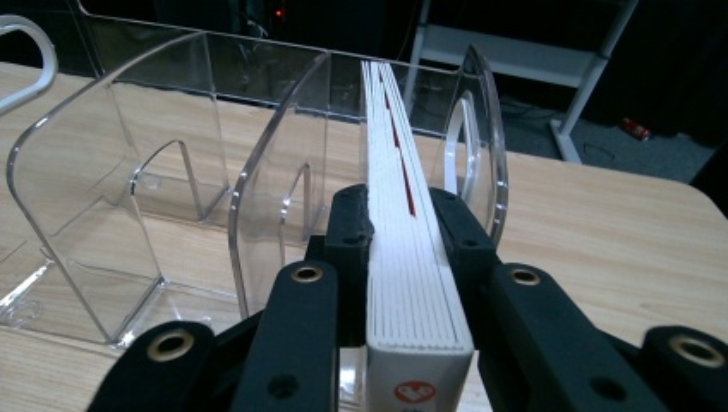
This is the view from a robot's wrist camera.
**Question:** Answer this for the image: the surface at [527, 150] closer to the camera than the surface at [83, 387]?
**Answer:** No.

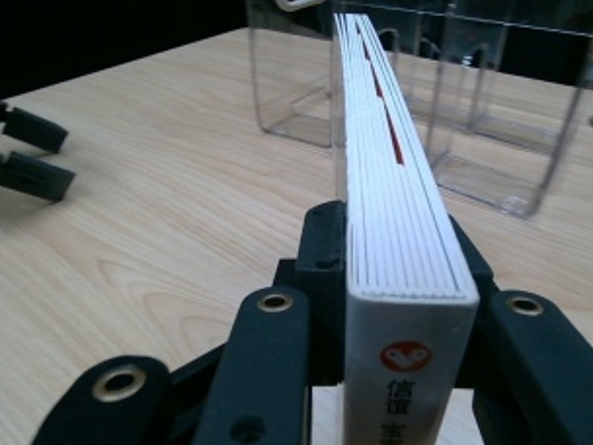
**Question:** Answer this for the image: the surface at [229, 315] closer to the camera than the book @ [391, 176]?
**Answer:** No.

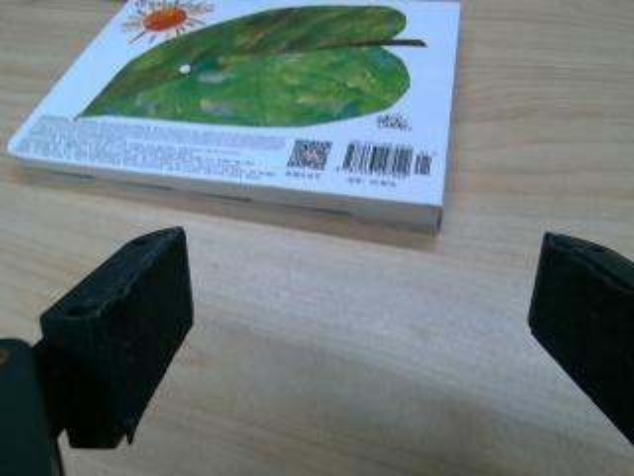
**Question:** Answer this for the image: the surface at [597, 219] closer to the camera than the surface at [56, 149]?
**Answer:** Yes.

